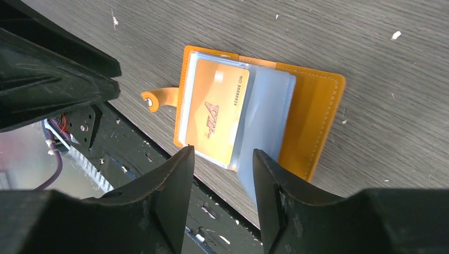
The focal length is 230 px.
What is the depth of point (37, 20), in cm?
14.8
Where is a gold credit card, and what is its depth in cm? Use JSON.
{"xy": [220, 83], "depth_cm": 19.0}
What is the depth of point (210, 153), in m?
0.208
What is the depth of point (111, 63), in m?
0.179
